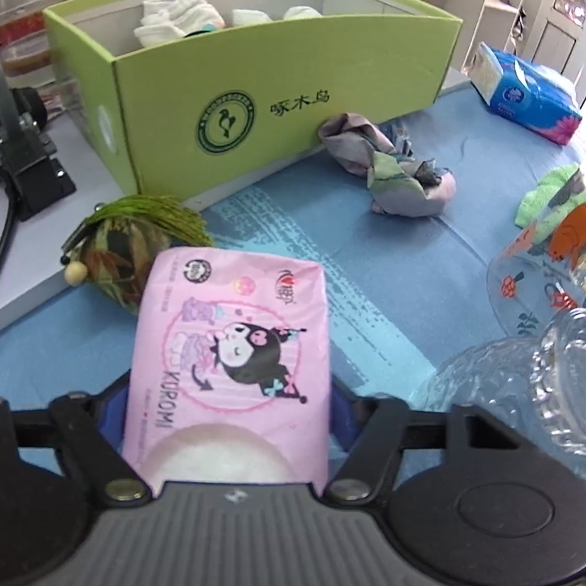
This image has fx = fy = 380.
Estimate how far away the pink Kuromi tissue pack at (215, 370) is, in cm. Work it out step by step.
Real size ~ 6.5 cm
Edge pixels: (132, 368), (329, 375)
Size in pixels = sqrt((329 - 132)**2 + (375 - 368)**2) = 197 px
Depth = focal length * real size / size in pixels = 380 * 6.5 / 197 = 12.5 cm
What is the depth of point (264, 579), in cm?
4.0
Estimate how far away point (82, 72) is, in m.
0.160
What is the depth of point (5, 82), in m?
0.164
